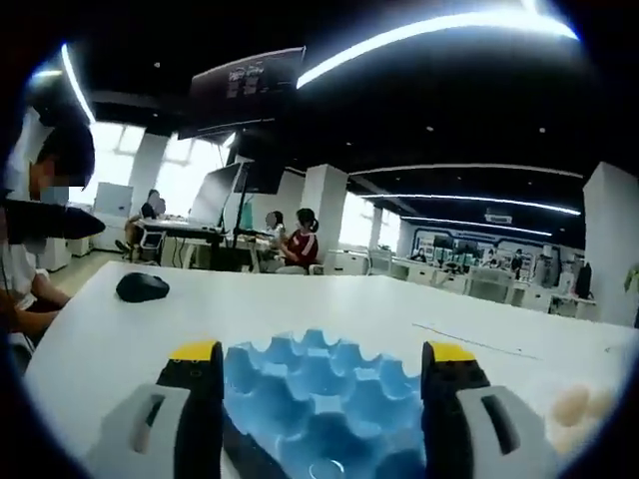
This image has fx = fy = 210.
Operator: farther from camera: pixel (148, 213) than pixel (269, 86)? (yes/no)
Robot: yes
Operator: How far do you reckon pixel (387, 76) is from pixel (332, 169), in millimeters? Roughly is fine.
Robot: 2853 millimeters
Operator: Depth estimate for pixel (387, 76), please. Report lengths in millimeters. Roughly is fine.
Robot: 1650 millimeters
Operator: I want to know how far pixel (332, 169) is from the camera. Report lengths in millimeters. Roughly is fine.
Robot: 4459 millimeters
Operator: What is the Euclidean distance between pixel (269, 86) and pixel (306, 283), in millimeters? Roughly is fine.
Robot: 714 millimeters
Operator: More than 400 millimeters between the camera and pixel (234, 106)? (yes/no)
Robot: yes
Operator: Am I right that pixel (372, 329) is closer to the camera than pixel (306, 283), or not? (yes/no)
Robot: yes
